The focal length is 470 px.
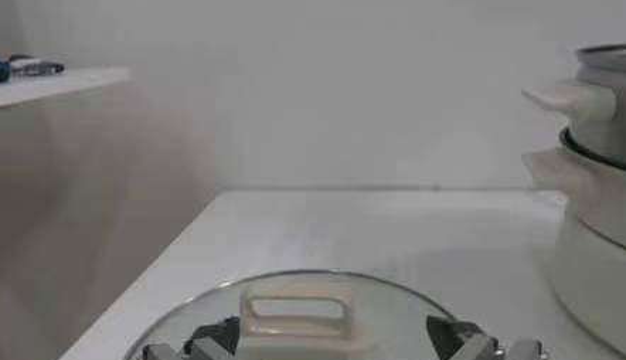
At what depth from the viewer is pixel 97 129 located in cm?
79.9

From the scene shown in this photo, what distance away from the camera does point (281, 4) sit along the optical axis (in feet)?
2.28

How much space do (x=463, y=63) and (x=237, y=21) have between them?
33.8 cm

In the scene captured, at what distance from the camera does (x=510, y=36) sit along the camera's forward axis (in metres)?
0.66

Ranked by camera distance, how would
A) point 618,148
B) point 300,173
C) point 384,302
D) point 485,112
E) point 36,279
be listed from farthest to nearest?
point 36,279 → point 300,173 → point 485,112 → point 384,302 → point 618,148

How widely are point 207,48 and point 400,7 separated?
29.3cm

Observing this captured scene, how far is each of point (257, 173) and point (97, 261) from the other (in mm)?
380

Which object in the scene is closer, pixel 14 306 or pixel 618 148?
pixel 618 148

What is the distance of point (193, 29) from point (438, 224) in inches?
18.29

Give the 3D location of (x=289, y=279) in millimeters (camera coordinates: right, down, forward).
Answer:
(-24, 105, 482)

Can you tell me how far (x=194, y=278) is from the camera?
1.650 feet

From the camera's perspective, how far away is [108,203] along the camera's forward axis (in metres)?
0.84

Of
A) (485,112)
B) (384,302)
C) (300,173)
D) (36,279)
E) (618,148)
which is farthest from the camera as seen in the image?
(36,279)

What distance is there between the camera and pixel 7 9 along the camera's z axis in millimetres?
757

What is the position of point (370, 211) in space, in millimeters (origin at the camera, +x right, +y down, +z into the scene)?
(82, 46, 667)

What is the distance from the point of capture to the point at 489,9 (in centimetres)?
65.8

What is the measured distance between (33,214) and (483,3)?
0.85m

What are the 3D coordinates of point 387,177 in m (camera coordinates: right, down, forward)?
(0.119, -0.002, 0.750)

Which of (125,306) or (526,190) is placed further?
(526,190)

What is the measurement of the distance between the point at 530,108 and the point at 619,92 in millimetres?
388

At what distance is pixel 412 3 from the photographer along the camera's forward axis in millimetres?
669

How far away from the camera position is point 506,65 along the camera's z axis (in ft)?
2.22

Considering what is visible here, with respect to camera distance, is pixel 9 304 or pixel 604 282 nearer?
pixel 604 282
